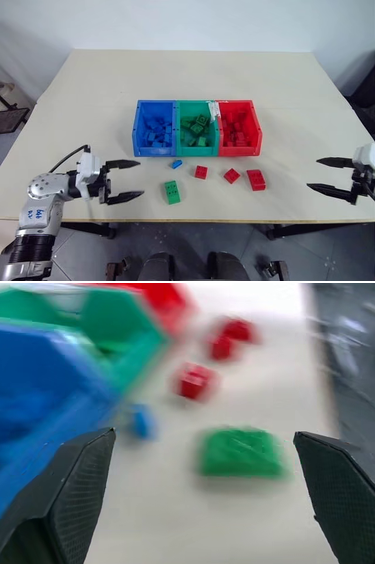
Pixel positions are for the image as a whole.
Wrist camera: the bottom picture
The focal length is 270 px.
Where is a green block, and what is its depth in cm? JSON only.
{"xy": [241, 451], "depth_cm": 19.0}
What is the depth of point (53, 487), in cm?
6.1
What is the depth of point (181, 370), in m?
0.32
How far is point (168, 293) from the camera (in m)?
0.39
